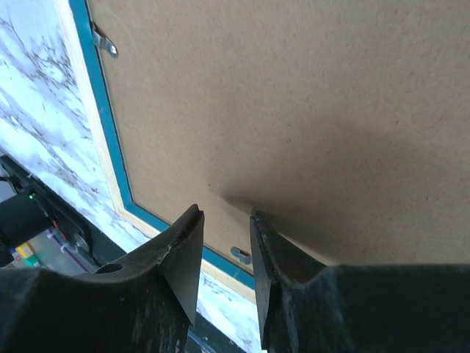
How far should I advance the hand so its fingertips are level with the brown backing board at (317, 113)? Report lengths in cm. Answer in JSON.

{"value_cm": 0.6}

How far in the gripper's pointing direction does the small metal clip at (101, 40) lie beyond the fingertips? Report lengths in cm. Answer in JSON.

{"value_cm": 7.0}

Tell me which way, left or right, the TCP should go for the brown backing board. Answer in JSON.

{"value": "right"}

